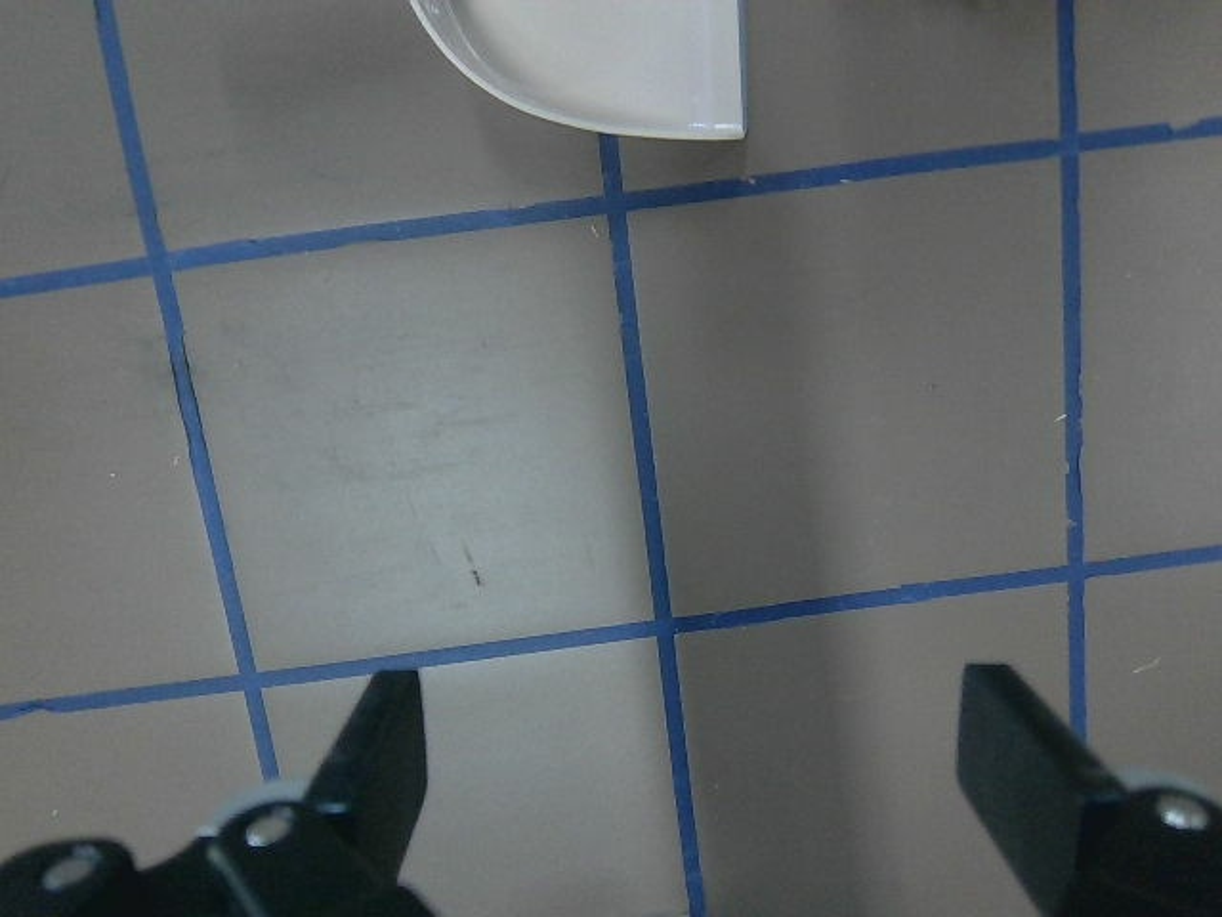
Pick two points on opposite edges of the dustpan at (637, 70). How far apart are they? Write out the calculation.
Real size ≈ 14.4 cm
Edges: (459, 70), (745, 70)
Size in pixels = 745 − 459 = 286 px
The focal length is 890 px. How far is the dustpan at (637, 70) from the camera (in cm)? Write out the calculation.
Depth = focal length × real size / size in pixels = 890 × 14.4 / 286 = 44.8 cm
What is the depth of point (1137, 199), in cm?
46.9
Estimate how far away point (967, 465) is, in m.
0.498
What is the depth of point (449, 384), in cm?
47.9
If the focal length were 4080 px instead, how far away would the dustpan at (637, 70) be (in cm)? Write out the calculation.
Depth = focal length × real size / size in pixels = 4080 × 14.4 / 286 = 205.4 cm
